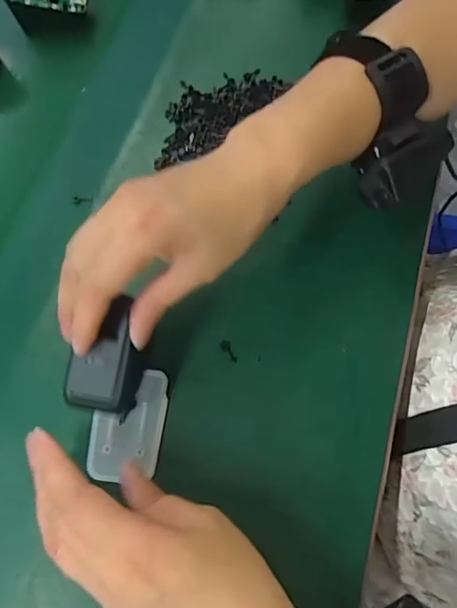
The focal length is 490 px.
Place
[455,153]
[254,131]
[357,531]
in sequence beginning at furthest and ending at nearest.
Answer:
1. [455,153]
2. [357,531]
3. [254,131]

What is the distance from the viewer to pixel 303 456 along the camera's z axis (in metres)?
0.318

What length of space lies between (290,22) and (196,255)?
1.068 ft

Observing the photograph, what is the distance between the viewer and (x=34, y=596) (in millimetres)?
287

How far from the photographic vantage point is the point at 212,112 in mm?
390

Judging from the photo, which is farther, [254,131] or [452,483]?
[452,483]

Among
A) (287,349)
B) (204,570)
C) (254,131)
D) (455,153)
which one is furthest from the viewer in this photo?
(455,153)

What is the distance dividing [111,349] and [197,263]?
0.232 ft

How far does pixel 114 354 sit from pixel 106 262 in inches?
2.41

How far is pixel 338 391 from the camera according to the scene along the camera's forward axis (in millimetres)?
326

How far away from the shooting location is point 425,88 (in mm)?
280

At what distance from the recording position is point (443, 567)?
34.4 centimetres

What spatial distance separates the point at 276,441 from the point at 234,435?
0.092ft

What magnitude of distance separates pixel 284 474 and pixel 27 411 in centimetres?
17.1

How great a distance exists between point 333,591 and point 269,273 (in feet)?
0.633

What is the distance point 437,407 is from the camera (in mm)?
329

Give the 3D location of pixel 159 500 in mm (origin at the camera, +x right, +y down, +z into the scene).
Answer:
(-35, 100, 254)

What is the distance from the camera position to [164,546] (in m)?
0.222

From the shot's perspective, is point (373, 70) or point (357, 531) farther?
point (357, 531)

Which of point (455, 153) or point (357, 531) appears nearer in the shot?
point (357, 531)

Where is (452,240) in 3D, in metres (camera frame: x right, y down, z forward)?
(0.256, -0.073, 0.553)

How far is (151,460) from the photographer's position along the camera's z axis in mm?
307

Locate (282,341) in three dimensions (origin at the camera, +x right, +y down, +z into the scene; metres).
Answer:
(0.037, 0.026, 0.334)
